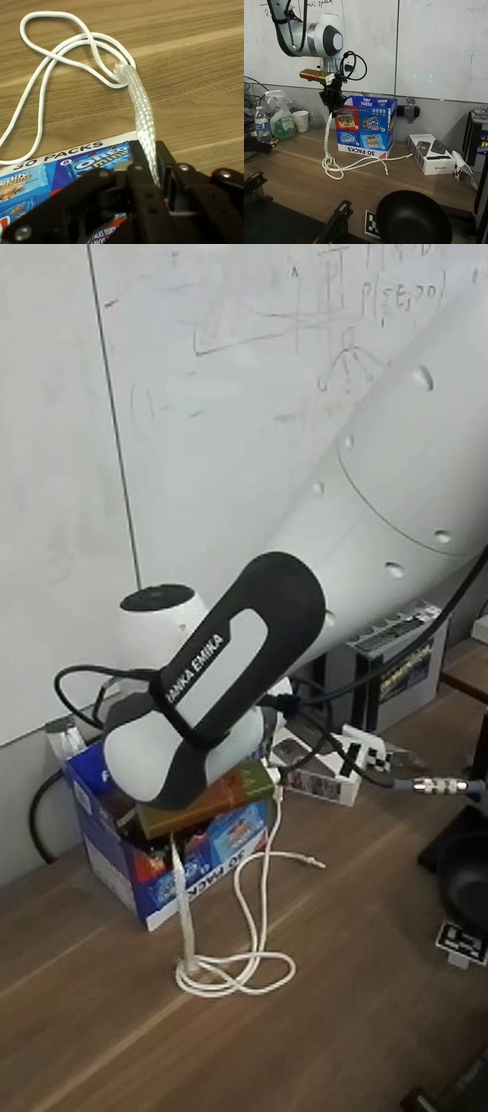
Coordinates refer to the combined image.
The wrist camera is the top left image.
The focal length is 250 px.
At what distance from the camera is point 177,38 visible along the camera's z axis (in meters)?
0.34

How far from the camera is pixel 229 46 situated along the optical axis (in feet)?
1.16

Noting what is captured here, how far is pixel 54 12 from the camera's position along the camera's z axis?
0.30 m

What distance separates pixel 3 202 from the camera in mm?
261

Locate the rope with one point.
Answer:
[143, 105]

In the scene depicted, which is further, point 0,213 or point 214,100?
point 214,100

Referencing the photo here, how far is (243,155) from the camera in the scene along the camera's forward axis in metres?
0.41

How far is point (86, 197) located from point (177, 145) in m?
0.30

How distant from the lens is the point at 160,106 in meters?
0.36

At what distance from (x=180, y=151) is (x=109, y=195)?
0.29 m

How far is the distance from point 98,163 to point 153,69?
5.95 inches

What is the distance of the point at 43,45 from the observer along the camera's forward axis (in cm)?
31.5

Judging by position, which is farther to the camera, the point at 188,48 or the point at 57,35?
the point at 188,48

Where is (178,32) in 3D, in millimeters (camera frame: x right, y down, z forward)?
(74, -118, 337)

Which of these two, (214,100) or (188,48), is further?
(214,100)

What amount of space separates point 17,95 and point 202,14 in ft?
0.88

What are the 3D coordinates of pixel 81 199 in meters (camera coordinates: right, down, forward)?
(-0.016, 0.031, 0.100)

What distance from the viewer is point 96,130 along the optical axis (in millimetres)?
361
